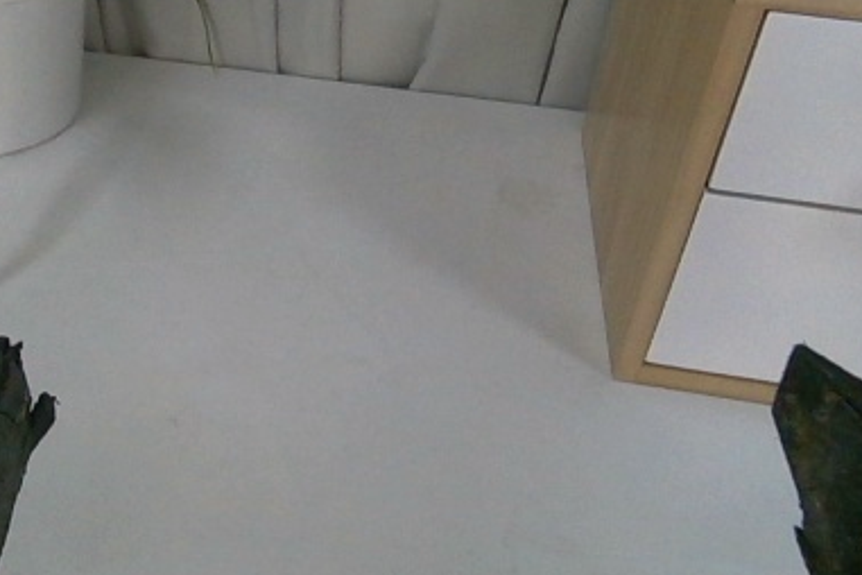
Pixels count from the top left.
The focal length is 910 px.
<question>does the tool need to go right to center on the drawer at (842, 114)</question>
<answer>yes</answer>
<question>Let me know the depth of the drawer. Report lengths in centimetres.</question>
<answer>35.2 centimetres</answer>
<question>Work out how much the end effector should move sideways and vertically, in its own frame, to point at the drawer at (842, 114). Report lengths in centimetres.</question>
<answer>right: 20.1 centimetres, then down: 7.6 centimetres</answer>
